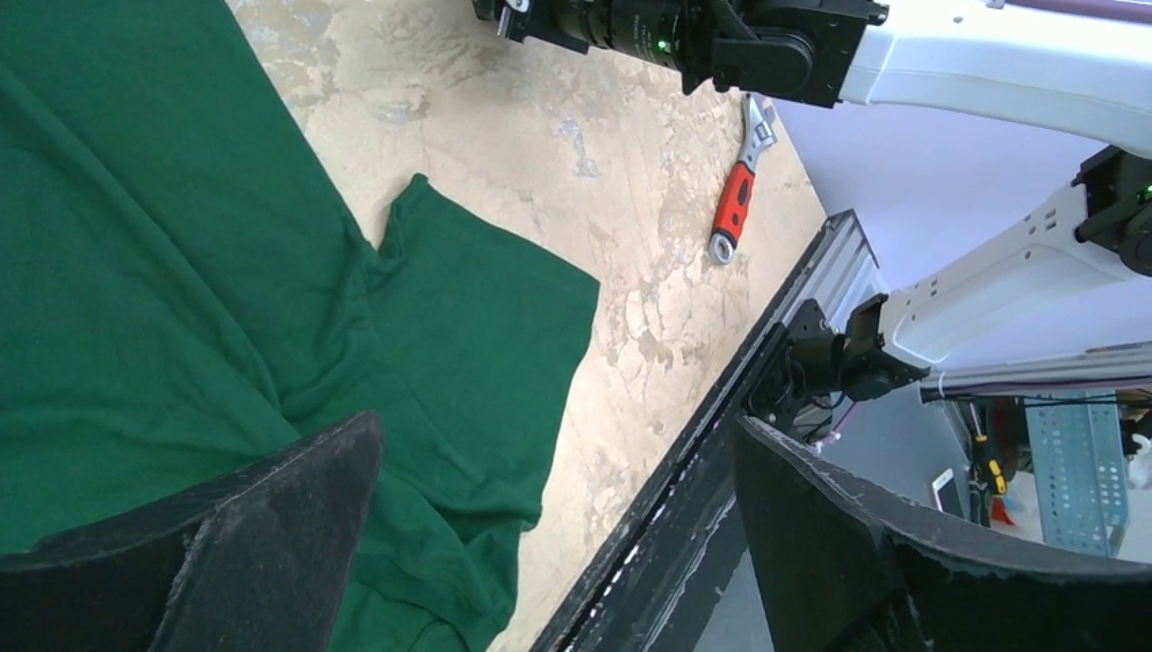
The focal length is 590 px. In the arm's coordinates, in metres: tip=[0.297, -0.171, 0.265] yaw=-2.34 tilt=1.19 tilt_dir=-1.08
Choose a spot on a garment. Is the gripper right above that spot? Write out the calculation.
Garment: pixel (213, 325)
Spot straight below the gripper: (310, 452)
Gap right in the image ≈ -0.060 m
Gap up in the image ≈ 0.063 m
Image right, in the arm's axes = (cos(yaw), sin(yaw)) = (cos(-2.34), sin(-2.34)) = (-0.696, -0.718)
Image up, in the arm's axes = (-sin(yaw), cos(yaw)) = (0.718, -0.696)
Move = gap right · image right + gap up · image up = -0.060 · (-0.696, -0.718) + 0.063 · (0.718, -0.696) = (0.087, -0.001) m
New position = tip + move = (0.297, -0.171) + (0.087, -0.001) = (0.384, -0.172) m
Distance to move = √(0.087² + (-0.001)²) = 0.087 m
Lined up (within 0.02 m)? 0.087 ≥ 0.02, so no
